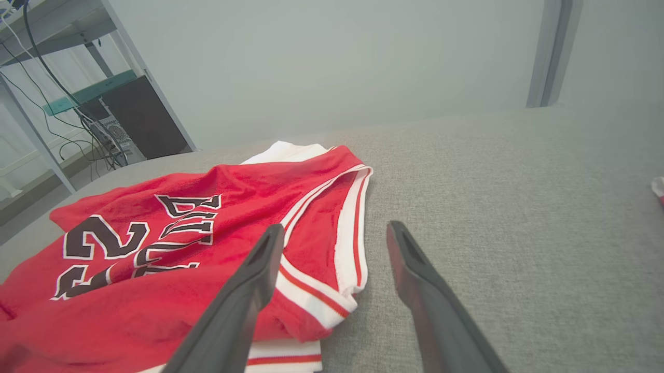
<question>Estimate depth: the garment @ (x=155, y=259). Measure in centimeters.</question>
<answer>20.5 cm.</answer>
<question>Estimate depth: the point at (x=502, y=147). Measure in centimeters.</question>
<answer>24.3 cm.</answer>
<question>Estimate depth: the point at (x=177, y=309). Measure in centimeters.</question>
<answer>15.7 cm.</answer>
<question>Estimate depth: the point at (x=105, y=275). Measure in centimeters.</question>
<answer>19.7 cm.</answer>
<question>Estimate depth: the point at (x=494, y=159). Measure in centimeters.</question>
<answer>23.0 cm.</answer>
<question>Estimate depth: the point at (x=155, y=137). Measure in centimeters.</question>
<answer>134.3 cm.</answer>
